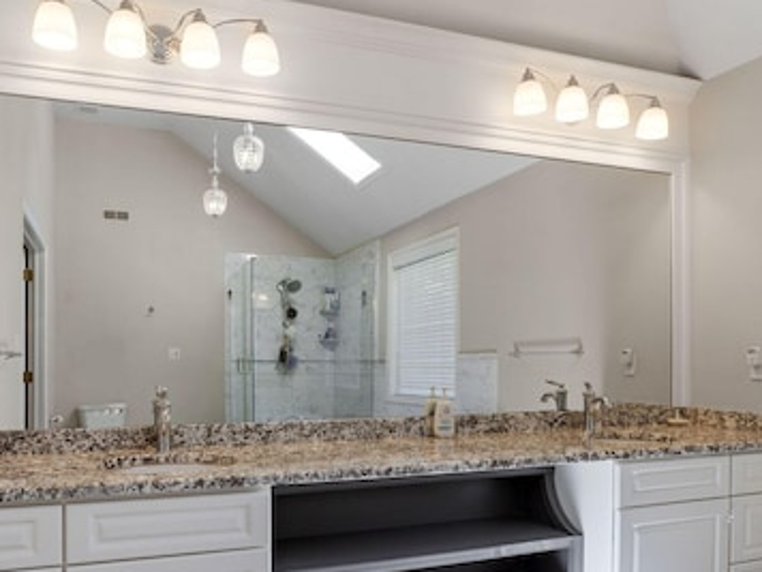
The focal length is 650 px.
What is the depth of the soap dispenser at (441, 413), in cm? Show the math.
Endpoints: (442, 388), (442, 437)
True size ≈ 19.4 cm
Size in the image = 437 - 388 = 49 px
Depth = focal length × true size / size in the image = 650 × 19.4 / 49 = 257.3 cm
